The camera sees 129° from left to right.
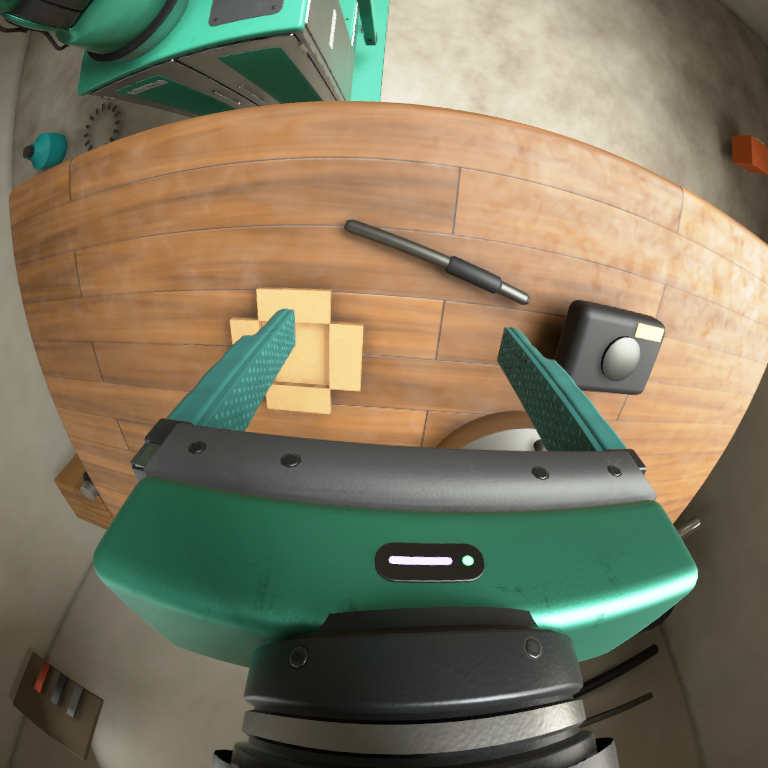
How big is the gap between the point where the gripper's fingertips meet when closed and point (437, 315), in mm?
215

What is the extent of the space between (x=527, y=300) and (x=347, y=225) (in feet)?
0.736

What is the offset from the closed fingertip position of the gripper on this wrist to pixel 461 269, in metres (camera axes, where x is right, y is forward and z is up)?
(0.076, 0.150, 0.096)

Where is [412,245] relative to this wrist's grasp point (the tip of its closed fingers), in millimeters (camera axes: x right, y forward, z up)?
(22, 144, 121)

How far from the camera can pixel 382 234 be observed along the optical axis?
345 millimetres

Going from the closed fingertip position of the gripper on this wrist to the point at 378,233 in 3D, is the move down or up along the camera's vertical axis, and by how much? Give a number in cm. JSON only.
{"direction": "up", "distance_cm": 13.3}

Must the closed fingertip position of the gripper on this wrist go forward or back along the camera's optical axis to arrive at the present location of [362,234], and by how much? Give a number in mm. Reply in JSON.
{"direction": "forward", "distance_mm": 140}

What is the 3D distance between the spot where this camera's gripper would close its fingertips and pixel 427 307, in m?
0.210

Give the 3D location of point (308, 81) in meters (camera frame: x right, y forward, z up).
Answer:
(-0.139, 0.442, 0.558)

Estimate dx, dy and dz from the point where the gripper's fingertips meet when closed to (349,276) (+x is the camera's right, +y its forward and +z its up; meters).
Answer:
(-0.050, 0.179, 0.096)

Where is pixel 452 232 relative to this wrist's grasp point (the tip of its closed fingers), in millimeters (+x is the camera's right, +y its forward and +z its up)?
(68, 149, 142)

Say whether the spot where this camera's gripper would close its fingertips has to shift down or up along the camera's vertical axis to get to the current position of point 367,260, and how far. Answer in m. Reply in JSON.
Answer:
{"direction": "up", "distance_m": 0.112}

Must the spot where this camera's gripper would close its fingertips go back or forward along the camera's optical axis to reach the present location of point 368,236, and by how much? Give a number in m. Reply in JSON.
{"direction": "forward", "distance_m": 0.141}

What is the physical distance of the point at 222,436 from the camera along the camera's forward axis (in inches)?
3.03

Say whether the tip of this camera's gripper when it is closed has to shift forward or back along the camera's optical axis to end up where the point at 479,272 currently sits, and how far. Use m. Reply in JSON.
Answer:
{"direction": "forward", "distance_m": 0.152}

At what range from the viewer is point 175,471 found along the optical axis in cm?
6.5

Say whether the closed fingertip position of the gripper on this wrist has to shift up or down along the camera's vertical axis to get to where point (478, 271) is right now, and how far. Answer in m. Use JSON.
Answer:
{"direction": "up", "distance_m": 0.096}

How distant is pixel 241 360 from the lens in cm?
13.5
